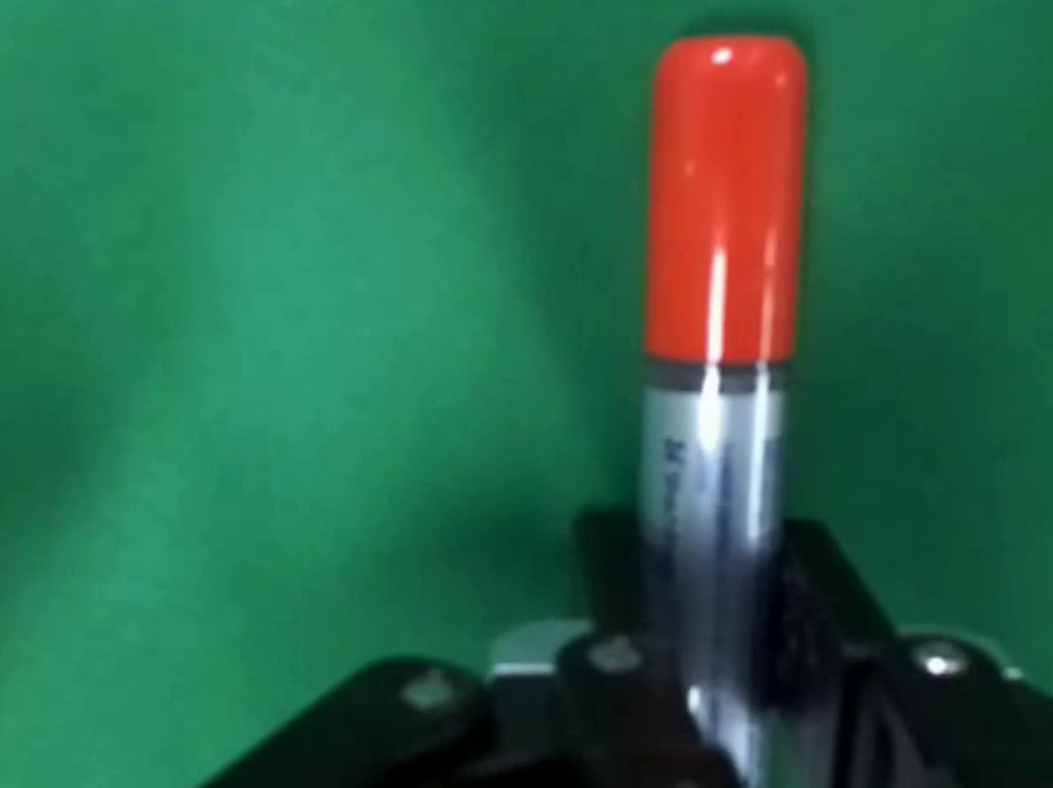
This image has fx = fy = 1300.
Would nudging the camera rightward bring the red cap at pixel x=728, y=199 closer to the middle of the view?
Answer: Yes.
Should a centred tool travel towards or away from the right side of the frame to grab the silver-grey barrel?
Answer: Towards.
